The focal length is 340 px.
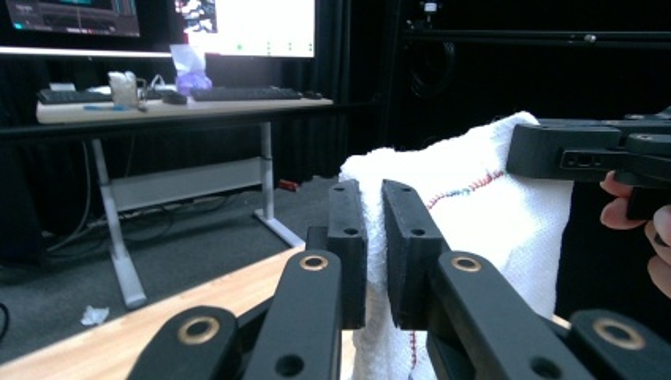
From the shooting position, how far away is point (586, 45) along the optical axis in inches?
36.77

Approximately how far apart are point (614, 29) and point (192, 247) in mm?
1818

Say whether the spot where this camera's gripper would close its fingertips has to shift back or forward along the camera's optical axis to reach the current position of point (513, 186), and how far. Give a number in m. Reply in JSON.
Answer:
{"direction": "forward", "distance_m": 0.058}

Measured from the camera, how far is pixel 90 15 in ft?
4.082

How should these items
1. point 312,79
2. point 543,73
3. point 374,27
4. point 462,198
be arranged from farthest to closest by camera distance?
point 312,79, point 374,27, point 543,73, point 462,198

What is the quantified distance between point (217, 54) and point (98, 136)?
0.755 metres

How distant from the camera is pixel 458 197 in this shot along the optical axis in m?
0.153

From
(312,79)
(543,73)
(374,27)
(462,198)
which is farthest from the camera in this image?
(312,79)

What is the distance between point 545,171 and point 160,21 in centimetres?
161.8

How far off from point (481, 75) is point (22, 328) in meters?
1.870

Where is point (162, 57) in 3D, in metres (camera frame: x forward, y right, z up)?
(1.433, -0.729, 0.557)

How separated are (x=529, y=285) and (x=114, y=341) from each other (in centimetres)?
45.6

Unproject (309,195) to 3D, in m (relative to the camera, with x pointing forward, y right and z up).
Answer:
(2.393, -0.184, -0.035)

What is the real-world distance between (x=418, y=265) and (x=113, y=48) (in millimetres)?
1624

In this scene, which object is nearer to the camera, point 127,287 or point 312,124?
point 127,287

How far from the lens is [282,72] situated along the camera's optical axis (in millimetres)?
2114

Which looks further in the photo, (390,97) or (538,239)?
(390,97)

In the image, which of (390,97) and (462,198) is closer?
(462,198)

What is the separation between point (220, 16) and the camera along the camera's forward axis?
143.0cm

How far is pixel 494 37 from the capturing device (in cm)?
115.4

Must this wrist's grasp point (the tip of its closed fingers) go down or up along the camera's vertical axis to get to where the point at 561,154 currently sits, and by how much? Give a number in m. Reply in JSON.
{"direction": "up", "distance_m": 0.024}

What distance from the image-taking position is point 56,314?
1265mm

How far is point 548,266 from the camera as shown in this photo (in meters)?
0.177

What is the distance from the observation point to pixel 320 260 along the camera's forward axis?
0.238 ft

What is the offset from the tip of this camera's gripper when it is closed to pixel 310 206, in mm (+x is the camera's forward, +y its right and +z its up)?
(2123, -171, -98)

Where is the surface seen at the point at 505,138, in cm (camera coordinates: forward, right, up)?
(17.4, 8.6, 2.6)

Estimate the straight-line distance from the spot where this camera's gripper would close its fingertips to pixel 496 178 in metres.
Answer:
0.092
